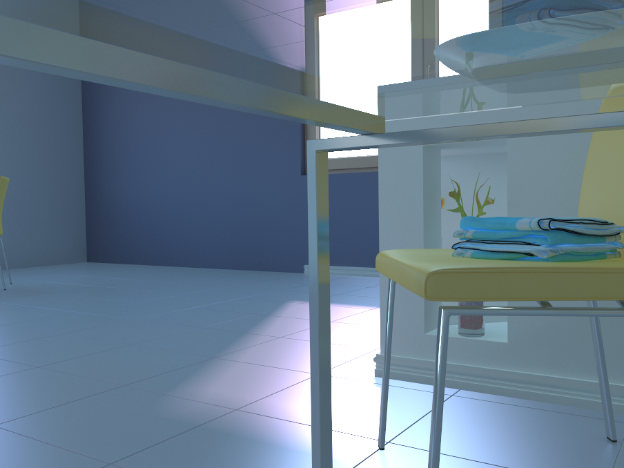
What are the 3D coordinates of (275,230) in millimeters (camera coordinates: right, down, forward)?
(-272, -28, 4594)

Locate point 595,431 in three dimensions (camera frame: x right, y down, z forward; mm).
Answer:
(576, 401, 1245)

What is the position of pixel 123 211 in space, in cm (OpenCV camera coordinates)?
(-170, -20, 551)

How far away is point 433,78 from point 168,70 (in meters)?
0.24

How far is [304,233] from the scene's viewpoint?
4453 mm

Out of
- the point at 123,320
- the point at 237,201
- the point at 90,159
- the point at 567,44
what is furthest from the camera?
the point at 90,159

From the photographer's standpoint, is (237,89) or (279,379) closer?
(237,89)

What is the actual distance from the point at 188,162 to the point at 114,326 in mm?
2761

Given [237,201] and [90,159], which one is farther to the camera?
[90,159]

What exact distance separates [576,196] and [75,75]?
1229mm

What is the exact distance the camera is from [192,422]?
1.34 meters

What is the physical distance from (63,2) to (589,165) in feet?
3.38

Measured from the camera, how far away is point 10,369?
1.81m

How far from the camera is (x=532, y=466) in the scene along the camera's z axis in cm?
108

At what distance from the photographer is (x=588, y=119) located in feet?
2.10

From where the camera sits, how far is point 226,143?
4819 mm

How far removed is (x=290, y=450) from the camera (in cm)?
117

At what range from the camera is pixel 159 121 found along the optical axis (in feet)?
17.1

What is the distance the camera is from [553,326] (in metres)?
1.43

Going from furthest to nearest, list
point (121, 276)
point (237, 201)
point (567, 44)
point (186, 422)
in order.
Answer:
point (237, 201) → point (121, 276) → point (186, 422) → point (567, 44)

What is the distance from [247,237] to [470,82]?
13.8 ft

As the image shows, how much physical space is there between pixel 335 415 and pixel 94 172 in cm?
492
